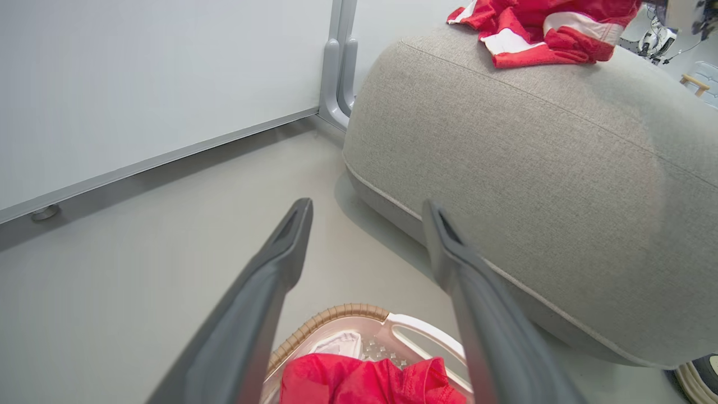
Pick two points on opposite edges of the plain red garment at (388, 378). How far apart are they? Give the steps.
Actual size ≈ 13.3 cm
Edges: (282, 378), (447, 378)
Size in pixels = 447 − 282 = 165 px
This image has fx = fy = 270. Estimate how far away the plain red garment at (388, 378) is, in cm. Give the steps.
Depth = focal length × actual size / size in pixels = 270 × 13.3 / 165 = 21.8 cm
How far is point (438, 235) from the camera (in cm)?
8.9
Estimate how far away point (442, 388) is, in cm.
21.5
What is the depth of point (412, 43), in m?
0.363
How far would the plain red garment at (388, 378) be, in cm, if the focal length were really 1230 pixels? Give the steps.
Depth = focal length × actual size / size in pixels = 1230 × 13.3 / 165 = 99.1 cm
